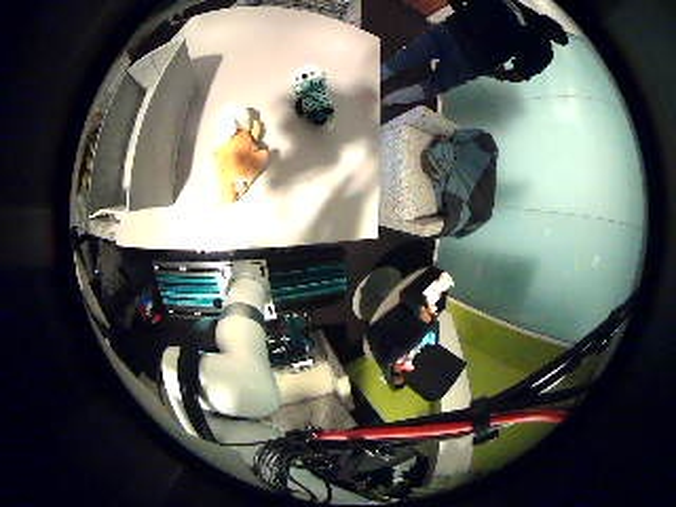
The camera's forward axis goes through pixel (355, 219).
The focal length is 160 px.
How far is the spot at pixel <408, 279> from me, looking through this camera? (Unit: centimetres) 101.4
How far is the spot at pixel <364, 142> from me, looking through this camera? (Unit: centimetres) 43.4
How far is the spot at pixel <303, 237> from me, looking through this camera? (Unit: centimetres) 37.4
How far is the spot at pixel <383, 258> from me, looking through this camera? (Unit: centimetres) 151.3
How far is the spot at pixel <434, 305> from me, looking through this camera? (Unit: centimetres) 97.5
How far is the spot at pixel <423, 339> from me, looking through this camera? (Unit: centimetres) 71.8
